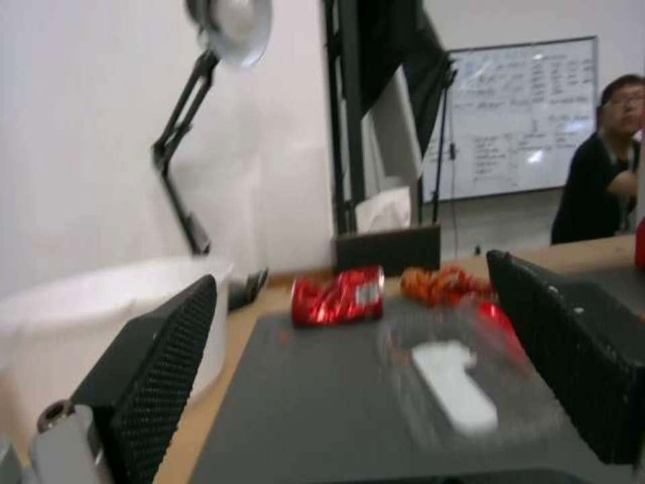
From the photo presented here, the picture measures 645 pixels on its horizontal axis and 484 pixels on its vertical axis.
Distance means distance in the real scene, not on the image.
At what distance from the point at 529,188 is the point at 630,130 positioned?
1.05 meters

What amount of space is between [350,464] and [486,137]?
106.23 inches

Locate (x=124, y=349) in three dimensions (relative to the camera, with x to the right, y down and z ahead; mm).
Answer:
(-48, 19, 80)

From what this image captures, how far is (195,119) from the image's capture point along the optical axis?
2.442 feet

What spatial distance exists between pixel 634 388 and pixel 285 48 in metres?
0.77

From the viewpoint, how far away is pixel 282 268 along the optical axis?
73.9cm

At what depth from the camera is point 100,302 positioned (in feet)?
1.35

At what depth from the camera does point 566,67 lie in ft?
8.11

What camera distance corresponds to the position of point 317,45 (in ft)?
2.43

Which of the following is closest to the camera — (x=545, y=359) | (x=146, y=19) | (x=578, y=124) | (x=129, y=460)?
(x=129, y=460)

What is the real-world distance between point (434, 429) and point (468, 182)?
256.8 cm

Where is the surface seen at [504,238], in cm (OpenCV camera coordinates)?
(156.7, -3.0, 277.1)

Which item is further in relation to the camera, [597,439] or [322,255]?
[322,255]

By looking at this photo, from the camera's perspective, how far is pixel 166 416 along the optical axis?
0.273 feet

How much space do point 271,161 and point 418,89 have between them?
2.843 ft

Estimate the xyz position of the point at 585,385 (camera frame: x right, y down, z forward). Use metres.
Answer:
(0.064, 0.026, 0.078)

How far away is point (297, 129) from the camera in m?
0.75

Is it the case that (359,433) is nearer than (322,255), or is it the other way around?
(359,433)

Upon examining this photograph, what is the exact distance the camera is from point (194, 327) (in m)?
0.10

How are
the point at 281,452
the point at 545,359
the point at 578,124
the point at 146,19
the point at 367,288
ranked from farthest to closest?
the point at 578,124
the point at 146,19
the point at 367,288
the point at 281,452
the point at 545,359

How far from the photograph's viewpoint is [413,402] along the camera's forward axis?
0.881 feet

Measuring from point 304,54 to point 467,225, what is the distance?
2.39 m

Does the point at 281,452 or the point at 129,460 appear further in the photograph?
the point at 281,452
